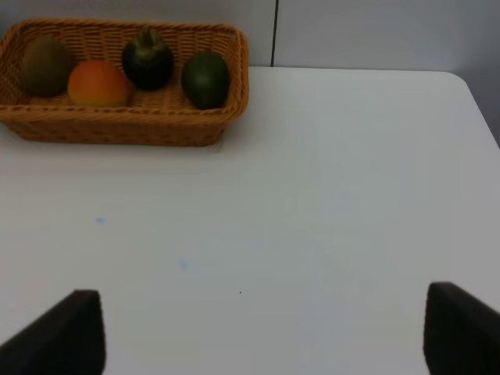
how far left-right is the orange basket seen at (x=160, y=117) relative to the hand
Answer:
I'd say 9.4cm left.
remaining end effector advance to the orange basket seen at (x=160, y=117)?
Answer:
37.6cm or so.
